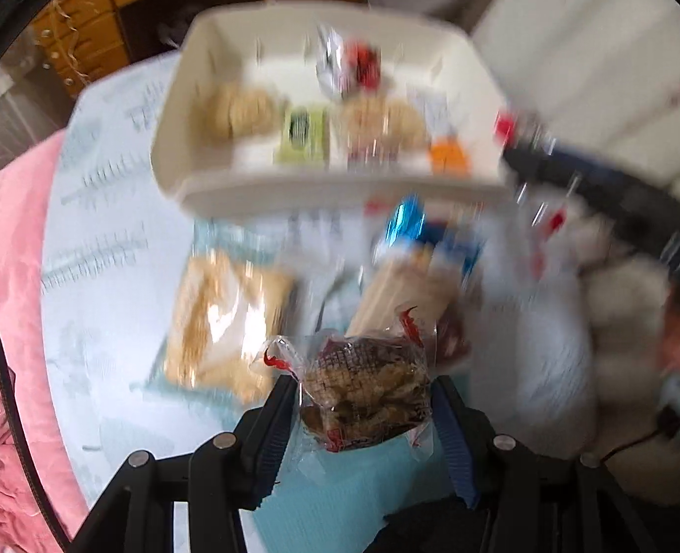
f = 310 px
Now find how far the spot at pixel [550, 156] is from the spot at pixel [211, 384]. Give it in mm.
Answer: 253 millimetres
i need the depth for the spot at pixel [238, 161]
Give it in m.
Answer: 0.273 metres
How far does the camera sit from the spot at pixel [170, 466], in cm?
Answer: 6.3 centimetres
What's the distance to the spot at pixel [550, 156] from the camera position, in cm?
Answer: 9.4 centimetres
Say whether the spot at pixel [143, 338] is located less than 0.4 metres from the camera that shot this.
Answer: yes
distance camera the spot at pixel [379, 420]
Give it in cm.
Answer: 10.0 centimetres
